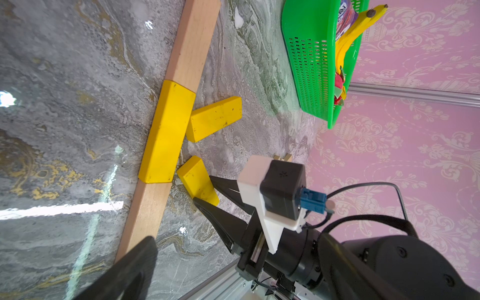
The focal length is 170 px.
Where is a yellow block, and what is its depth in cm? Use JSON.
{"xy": [214, 117], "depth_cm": 20.4}
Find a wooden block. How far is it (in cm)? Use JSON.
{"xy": [192, 173], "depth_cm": 19.9}
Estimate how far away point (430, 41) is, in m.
0.518
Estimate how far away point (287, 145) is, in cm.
50.4
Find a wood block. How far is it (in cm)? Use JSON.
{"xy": [200, 10], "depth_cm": 15.4}
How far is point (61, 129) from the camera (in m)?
0.112
